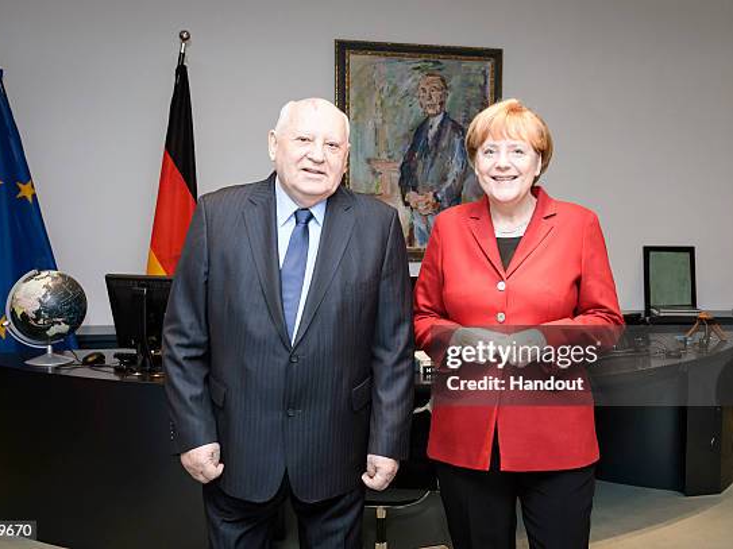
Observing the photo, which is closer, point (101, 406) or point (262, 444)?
point (262, 444)

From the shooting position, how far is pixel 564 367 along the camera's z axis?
1.72 m

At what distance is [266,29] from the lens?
535cm

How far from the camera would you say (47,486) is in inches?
130

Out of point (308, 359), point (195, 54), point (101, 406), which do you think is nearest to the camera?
point (308, 359)

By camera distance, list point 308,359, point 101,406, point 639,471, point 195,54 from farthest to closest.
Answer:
point 195,54, point 639,471, point 101,406, point 308,359

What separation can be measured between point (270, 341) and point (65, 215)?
13.3 feet

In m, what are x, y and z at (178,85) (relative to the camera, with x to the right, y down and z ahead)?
(-1.22, -1.23, 4.95)

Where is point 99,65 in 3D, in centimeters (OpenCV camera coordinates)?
(-180, -141, 512)

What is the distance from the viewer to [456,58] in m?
5.61

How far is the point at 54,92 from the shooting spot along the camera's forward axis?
508 cm

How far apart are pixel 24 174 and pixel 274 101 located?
1726mm

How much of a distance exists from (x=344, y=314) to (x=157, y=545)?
2005mm

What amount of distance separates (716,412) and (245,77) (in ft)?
12.0

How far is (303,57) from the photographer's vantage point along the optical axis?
5401mm

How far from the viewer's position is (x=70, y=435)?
10.6ft

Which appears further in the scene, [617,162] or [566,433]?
[617,162]

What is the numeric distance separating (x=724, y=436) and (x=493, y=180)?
310 centimetres

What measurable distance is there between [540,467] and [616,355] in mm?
2142

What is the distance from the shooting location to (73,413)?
10.6 feet

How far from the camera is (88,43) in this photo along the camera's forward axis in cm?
510

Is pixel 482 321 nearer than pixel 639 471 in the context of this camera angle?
Yes

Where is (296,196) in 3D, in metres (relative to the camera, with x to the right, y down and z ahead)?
(-0.15, -0.17, 1.67)
